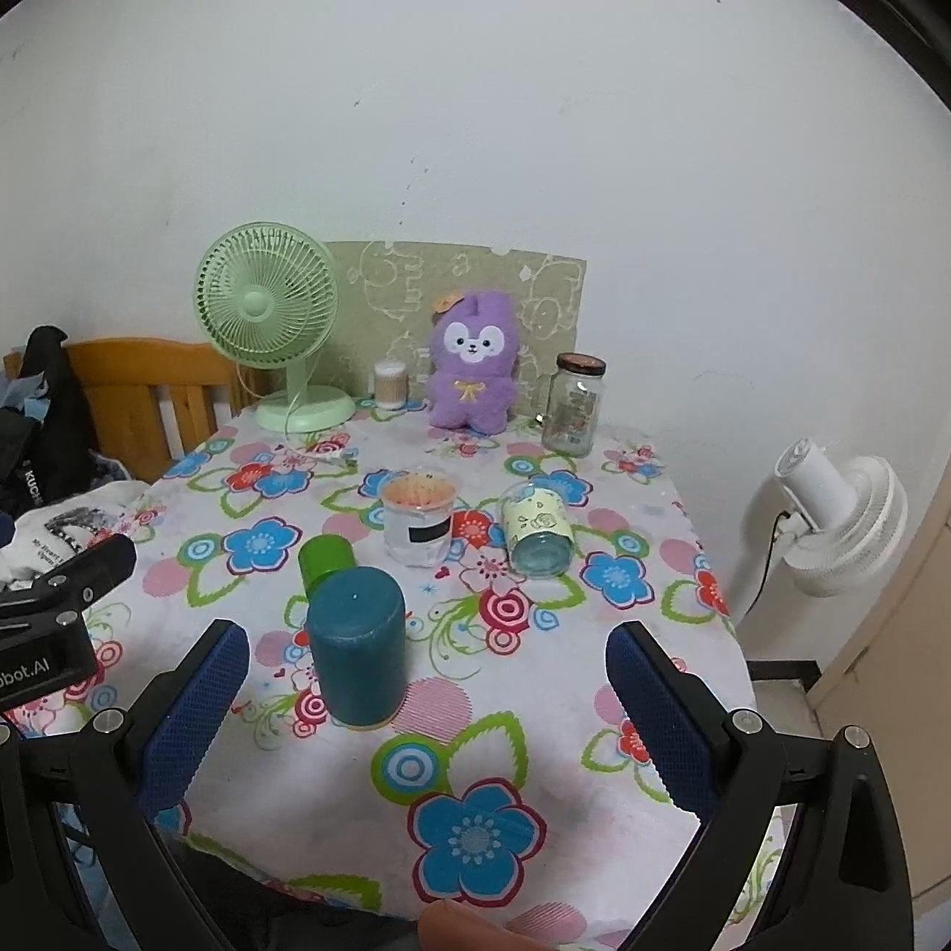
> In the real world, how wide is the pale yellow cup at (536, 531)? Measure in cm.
6.4 cm
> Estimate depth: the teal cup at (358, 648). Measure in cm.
23.2 cm
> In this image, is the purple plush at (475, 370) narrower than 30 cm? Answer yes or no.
yes
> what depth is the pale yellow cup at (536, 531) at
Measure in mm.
394 mm
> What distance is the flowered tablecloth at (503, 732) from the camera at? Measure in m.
0.287 m
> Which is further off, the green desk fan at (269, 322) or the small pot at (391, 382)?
the small pot
